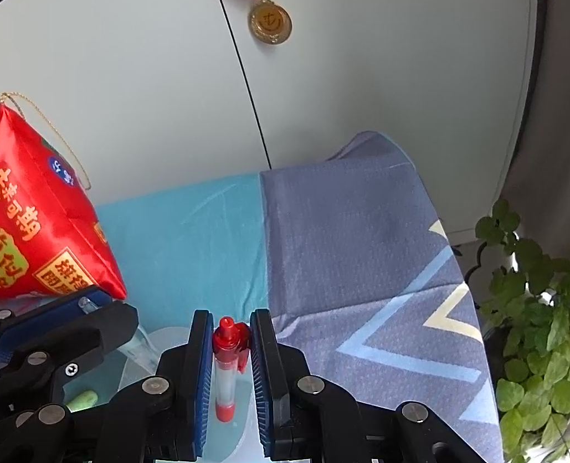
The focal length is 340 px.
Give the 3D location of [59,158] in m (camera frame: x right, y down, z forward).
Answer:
(-0.214, -0.072, 0.271)

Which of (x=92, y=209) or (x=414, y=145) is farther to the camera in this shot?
(x=414, y=145)

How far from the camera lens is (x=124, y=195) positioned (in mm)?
629

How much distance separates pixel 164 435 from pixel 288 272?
21.8cm

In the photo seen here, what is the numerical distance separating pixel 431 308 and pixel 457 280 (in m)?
0.036

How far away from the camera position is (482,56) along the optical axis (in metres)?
0.461

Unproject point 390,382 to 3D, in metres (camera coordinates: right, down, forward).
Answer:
(0.075, 0.102, 0.210)

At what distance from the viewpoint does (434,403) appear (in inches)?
7.64

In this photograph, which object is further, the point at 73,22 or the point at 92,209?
the point at 73,22

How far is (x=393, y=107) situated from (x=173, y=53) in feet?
1.202

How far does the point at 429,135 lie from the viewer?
0.587 meters

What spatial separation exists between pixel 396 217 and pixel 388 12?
32.8 centimetres

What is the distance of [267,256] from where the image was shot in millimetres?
295

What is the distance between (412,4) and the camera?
39.8 cm

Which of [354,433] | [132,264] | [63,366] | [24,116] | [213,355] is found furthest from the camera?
[24,116]

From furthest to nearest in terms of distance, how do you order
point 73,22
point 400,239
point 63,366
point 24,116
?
point 24,116 → point 73,22 → point 400,239 → point 63,366

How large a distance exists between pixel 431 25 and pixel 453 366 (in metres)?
0.474

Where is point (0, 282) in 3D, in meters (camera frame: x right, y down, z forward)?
(-0.255, 0.048, 0.229)

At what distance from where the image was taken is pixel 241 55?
449 mm

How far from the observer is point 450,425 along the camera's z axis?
18.2 cm

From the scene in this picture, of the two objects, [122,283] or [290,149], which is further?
[290,149]

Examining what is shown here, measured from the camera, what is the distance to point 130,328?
124 millimetres

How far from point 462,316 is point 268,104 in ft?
1.390
